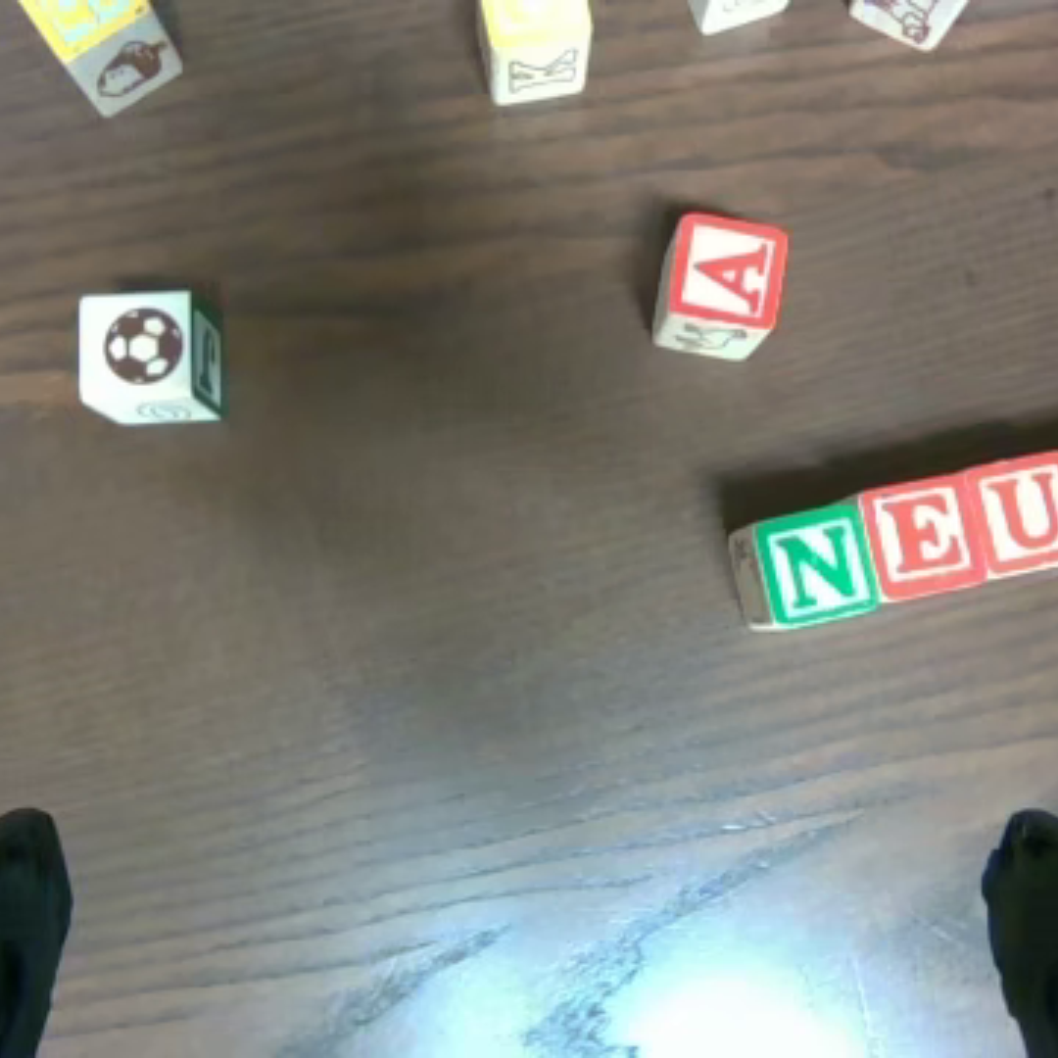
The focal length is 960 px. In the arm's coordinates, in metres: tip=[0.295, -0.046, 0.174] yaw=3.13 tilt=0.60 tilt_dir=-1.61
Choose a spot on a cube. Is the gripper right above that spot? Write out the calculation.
Cube: at (542, 48)
Where the gripper would land: (499, 738)
Error right in the image ≈ 0.009 m
Error up in the image ≈ 0.194 m
Image right, in the arm's axes = (cos(yaw), sin(yaw)) = (cos(3.13), sin(3.13)) = (-1.000, 0.012)
Image up, in the arm's axes = (-sin(yaw), cos(yaw)) = (-0.012, -1.000)
Move = error right × image right + error up × image up = 0.009 × (-1.000, 0.012) + 0.194 × (-0.012, -1.000) = (-0.011, -0.194) m
Target = tip + move = (0.295, -0.046) + (-0.011, -0.194) = (0.284, -0.240) m
Distance to move = √((-0.011)² + (-0.194)²) = 0.194 m
Lined up (within 0.02 m)? 0.194 ≥ 0.02, so no
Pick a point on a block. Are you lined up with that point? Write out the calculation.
Block: at (148, 336)
Where the gripper would land: (499, 738)
Error right in the image ≈ -0.095 m
Error up in the image ≈ 0.106 m
Image right, in the arm's axes = (cos(yaw), sin(yaw)) = (cos(3.13), sin(3.13)) = (-1.000, 0.012)
Image up, in the arm's axes = (-sin(yaw), cos(yaw)) = (-0.012, -1.000)
Move = error right × image right + error up × image up = -0.095 × (-1.000, 0.012) + 0.106 × (-0.012, -1.000) = (0.094, -0.107) m
Target = tip + move = (0.295, -0.046) + (0.094, -0.107) = (0.389, -0.153) m
Distance to move = √(0.094² + (-0.107)²) = 0.142 m
Lined up (within 0.02 m)? 0.142 ≥ 0.02, so no
